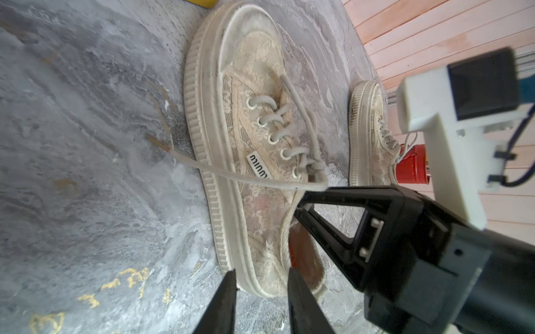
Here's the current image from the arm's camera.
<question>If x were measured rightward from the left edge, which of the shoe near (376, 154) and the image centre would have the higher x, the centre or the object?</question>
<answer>the object</answer>
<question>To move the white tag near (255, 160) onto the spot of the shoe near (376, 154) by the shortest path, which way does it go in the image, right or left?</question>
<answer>right</answer>
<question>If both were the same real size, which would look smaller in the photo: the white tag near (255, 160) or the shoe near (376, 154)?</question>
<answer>the shoe</answer>
